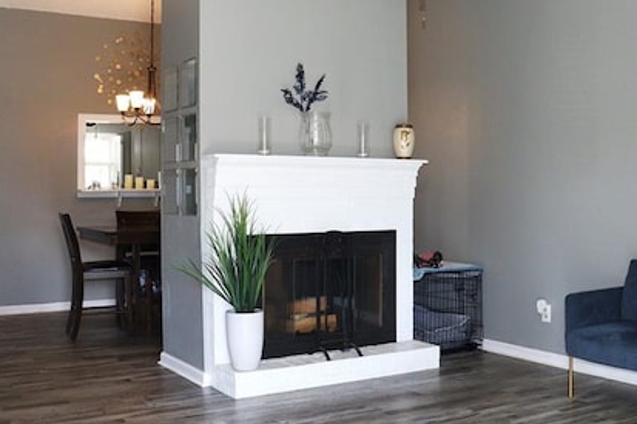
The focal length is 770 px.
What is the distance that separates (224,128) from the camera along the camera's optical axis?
4.81 metres

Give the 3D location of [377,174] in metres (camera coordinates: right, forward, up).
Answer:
(0.39, 5.17, 0.25)

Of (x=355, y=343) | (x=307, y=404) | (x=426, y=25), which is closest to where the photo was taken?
(x=307, y=404)

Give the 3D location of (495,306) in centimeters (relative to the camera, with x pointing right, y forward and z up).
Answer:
(131, 567, -70)

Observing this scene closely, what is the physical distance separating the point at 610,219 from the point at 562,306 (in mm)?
701

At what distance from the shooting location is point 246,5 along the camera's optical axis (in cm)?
485

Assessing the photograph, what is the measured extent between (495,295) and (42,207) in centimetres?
472

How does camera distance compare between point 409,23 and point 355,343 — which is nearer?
point 355,343

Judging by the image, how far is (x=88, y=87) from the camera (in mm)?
8132

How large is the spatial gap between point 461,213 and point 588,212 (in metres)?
1.19

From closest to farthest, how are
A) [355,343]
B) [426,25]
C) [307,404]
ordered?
[307,404] → [355,343] → [426,25]

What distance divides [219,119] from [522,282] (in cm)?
240

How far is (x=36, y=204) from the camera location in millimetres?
7952

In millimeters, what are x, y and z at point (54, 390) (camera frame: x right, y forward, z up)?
(-1554, 4737, -1058)

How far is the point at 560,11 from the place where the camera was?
510 cm

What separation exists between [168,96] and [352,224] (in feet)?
4.88

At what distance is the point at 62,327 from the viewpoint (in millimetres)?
6952

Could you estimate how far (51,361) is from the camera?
5560 millimetres

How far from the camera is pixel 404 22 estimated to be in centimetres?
545

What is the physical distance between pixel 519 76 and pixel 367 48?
1.10 m

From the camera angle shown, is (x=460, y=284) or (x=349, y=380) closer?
(x=349, y=380)

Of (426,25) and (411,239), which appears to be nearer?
(411,239)

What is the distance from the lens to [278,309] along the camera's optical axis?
4.91 metres
